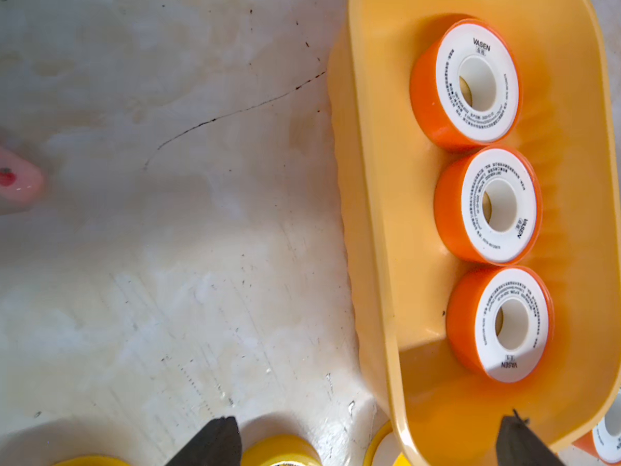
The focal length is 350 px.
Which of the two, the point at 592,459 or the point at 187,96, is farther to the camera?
the point at 592,459

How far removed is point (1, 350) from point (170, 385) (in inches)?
2.49

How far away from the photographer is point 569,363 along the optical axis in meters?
0.198

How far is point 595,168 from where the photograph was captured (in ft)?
0.614

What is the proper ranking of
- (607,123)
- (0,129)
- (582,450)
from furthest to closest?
1. (582,450)
2. (607,123)
3. (0,129)

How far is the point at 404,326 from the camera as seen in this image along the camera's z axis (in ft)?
0.675

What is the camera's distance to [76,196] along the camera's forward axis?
16.6cm

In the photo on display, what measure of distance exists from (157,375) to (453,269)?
0.175 m

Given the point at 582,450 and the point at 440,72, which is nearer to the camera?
the point at 440,72

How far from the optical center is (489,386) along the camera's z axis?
20.7 centimetres

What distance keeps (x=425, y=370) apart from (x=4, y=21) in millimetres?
255

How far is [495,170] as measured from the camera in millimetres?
202

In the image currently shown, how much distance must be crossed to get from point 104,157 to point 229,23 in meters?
0.086

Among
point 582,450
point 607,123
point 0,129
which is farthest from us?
point 582,450

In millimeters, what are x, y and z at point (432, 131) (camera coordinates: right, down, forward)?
(76, -58, 207)

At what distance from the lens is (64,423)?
0.161m

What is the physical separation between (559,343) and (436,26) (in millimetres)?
207

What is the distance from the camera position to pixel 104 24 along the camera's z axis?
0.560ft

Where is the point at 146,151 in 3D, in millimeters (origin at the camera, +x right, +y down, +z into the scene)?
(-73, -34, 173)

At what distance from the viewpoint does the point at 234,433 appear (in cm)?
9.9

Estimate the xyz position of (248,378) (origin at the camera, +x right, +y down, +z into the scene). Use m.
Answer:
(-0.030, 0.070, 0.182)

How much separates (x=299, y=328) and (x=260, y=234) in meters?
0.052
